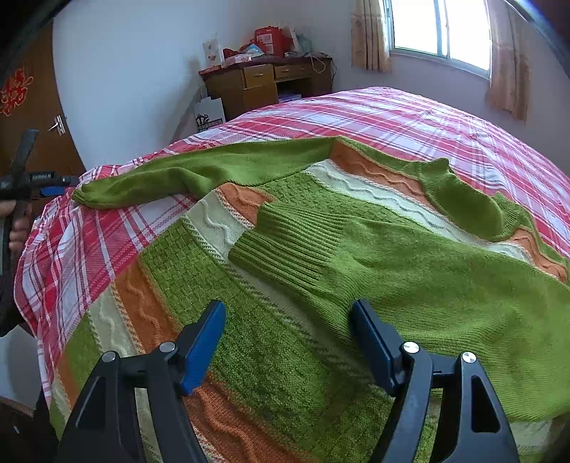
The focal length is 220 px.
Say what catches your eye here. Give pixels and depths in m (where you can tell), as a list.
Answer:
- window [442, 32]
- small knitted sweater [292, 285]: 0.120 m
- door [32, 106]
- wooden desk [263, 85]: 1.327 m

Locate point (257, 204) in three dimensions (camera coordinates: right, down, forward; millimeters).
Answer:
(-26, -34, 184)

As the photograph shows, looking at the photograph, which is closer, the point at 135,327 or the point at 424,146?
the point at 135,327

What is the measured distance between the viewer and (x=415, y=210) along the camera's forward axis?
0.168 metres

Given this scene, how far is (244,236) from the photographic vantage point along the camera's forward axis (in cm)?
15.1

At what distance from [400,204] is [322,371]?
0.498 feet

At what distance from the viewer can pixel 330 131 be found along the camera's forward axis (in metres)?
0.316

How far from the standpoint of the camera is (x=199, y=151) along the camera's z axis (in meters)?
0.283

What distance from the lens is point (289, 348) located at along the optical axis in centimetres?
10.2

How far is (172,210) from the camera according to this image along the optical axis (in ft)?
0.671

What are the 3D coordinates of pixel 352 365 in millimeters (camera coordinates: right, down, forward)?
(32, 59, 92)

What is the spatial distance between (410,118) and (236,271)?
539 millimetres

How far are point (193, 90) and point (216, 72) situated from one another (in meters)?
0.306

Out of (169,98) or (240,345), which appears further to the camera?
(169,98)

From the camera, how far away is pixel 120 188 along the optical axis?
9.75 inches

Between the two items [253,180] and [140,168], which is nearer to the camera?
[253,180]

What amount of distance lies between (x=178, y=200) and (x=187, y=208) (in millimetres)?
26

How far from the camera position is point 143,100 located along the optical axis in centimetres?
118.4
